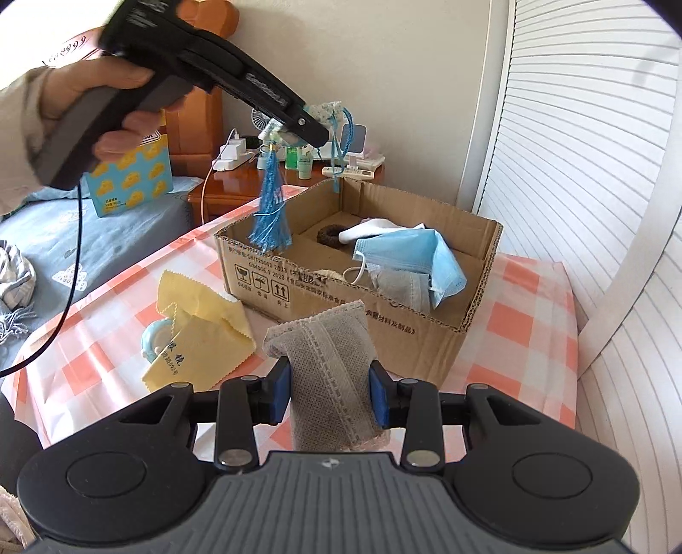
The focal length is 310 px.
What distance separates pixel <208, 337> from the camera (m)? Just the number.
0.264

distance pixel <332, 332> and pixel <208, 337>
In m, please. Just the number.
0.159

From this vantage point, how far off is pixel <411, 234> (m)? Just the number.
0.342

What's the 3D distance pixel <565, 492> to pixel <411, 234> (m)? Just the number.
0.326

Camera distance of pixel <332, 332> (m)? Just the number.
0.149

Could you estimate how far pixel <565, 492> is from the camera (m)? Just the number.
0.036

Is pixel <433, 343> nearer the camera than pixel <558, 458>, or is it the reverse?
pixel <558, 458>

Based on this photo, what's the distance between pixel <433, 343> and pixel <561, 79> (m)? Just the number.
0.625

